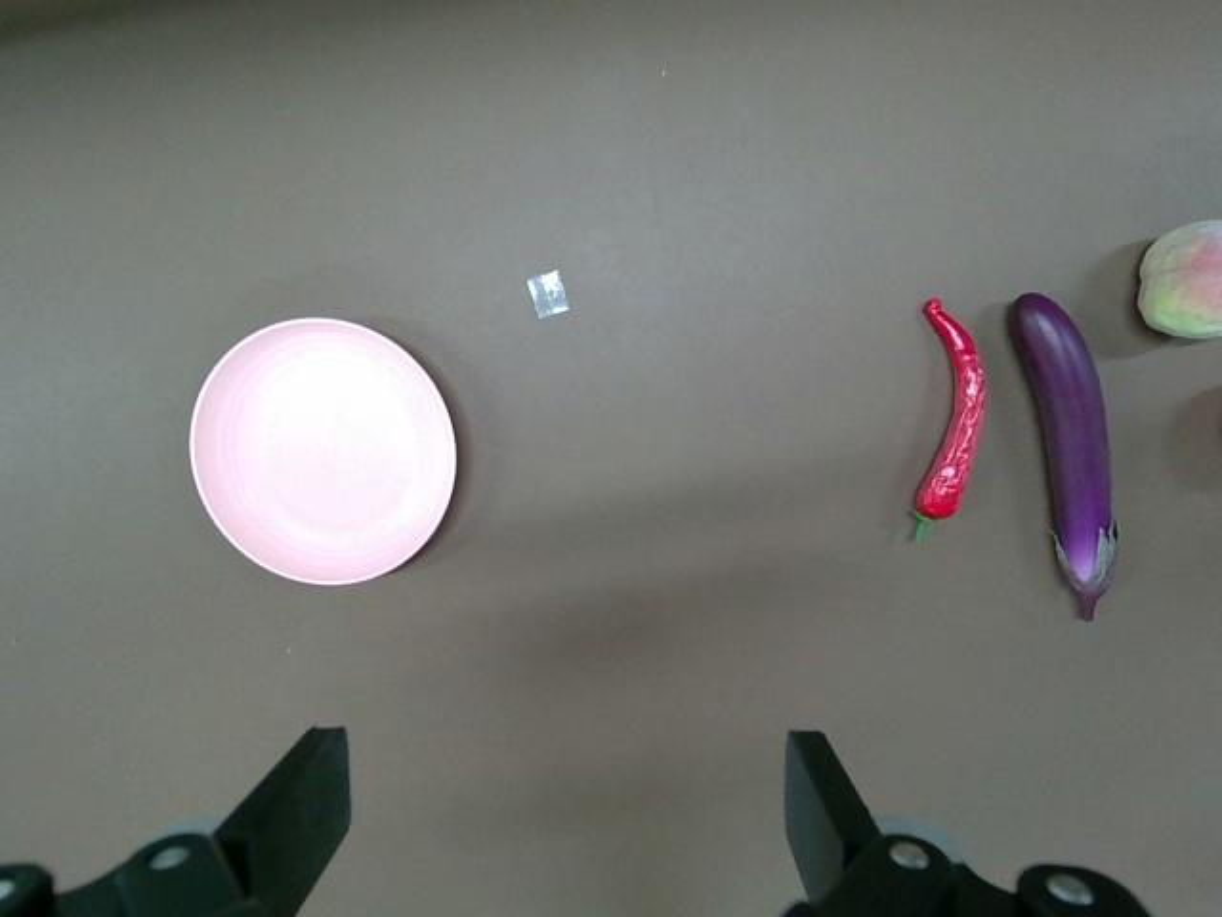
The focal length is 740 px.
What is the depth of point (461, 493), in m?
0.570
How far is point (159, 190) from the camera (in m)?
0.543
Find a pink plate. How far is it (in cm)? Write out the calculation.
Pixel: (325, 457)
Opposite edges: (191, 451), (455, 451)
Span in pixels = 455 − 191 = 264 px
Actual span ≈ 19.6 cm
Depth = focal length × actual span ÷ span in pixels = 740 × 19.6 ÷ 264 = 54.9 cm
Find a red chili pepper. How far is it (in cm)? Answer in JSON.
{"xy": [940, 495], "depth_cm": 53.9}
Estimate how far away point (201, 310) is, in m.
0.555
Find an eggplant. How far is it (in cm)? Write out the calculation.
Pixel: (1051, 344)
Opposite edges: (1044, 297), (1103, 595)
Span in pixels = √((1103 − 1044)² + (595 − 297)²) = 304 px
Actual span ≈ 22.6 cm
Depth = focal length × actual span ÷ span in pixels = 740 × 22.6 ÷ 304 = 55.0 cm
